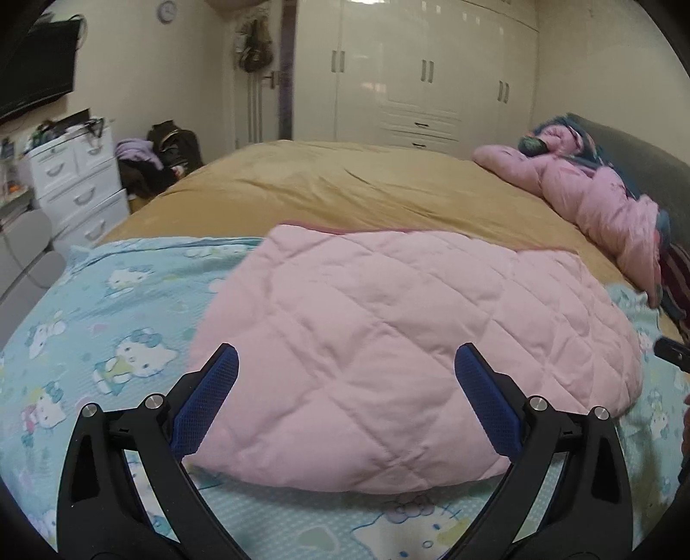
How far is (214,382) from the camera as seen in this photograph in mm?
84

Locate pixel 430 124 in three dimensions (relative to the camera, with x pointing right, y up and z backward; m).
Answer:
(0.796, 1.390, -2.088)

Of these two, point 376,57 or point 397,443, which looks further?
point 376,57

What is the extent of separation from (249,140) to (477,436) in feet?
10.561

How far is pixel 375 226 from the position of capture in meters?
0.523

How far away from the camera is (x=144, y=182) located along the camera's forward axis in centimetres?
108.1

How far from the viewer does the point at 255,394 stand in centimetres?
16.5

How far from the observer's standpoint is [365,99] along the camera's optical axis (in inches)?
78.59

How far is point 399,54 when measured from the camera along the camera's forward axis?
1.699 m

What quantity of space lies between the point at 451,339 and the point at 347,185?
2.084 ft

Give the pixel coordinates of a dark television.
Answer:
(39, 69)

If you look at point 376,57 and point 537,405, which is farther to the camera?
point 376,57

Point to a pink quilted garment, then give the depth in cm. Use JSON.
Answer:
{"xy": [388, 336], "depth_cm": 20.2}

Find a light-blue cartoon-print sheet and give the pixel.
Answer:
[86,327]

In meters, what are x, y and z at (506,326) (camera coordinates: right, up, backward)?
(0.146, -0.047, -0.205)

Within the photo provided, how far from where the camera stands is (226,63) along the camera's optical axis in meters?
2.082

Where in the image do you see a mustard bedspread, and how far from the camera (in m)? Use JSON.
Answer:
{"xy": [345, 185], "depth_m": 0.743}

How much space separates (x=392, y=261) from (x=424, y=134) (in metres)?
2.390

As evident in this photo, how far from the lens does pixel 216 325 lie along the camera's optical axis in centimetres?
19.3

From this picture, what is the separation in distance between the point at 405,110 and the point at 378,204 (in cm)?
197.9

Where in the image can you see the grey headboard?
(638, 150)
